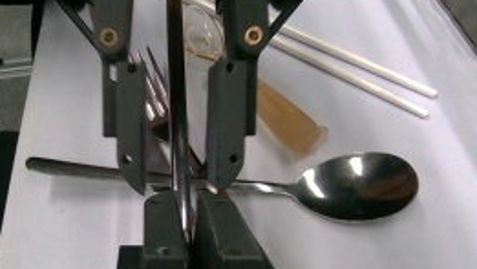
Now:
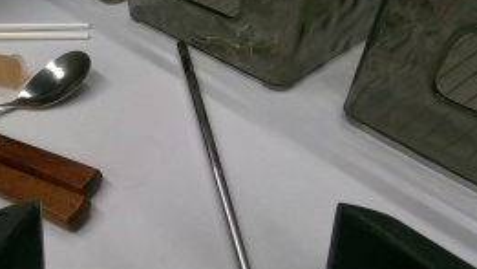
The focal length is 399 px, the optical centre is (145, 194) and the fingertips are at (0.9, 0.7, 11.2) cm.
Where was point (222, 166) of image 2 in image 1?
out of view
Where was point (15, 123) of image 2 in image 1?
[276, 218]
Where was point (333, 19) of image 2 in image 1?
out of view
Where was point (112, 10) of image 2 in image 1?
out of view
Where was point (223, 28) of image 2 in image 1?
out of view
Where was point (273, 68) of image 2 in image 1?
out of view
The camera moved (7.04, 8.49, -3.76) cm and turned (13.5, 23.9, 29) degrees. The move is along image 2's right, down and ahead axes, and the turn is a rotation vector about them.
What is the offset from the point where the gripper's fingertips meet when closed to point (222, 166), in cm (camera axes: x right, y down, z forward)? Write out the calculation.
Same point in image 1: out of view, so can't triangulate
Depth ≈ 19.3 cm
Right of the camera = (x − centre x) × depth ÷ focal length = (222 − 145) × 19.3 ÷ 399 = 3.7 cm
Down from the camera = (y − centre y) × depth ÷ focal length = (166 − 194) × 19.3 ÷ 399 = -1.4 cm
From the fingertips = (right, down, depth) − fingertips = (3.7, -1.4, 19.3) − (0.9, 0.7, 11.2) = (2.8, -2.1, 8.1) cm
Between the fingers? no
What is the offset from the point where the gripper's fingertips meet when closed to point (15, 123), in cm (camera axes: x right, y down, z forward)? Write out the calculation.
Same point in image 1: (276, 218)
Lens distortion: small
Without the rotation = (276, 218) rotated by (-13.5, -23.9, -29) degrees = (131, 284)
Disparity in y = 284 − 123 = 161 px
Pixels from centre = 284 − 194 = 90 px
Depth = (focal length × move down − pixels from centre × move ahead) ÷ disparity = (399 × 8.49 − 90 × (-3.76)) ÷ 161 = (3387.51 − (-338.4)) ÷ 161 = 3725.91 ÷ 161 = 23.1 cm
Right of the camera = (x − centre x) × depth ÷ focal length = (15 − 145) × 23.1 ÷ 399 = -7.5 cm
Down from the camera = (y − centre y) × depth ÷ focal length = (123 − 194) × 23.1 ÷ 399 = -4.1 cm
From the fingertips = (right, down, depth) − fingertips = (-7.5, -4.1, 23.1) − (0.9, 0.7, 11.2) = (-8.4, -4.8, 11.9) cm
Between the fingers? no
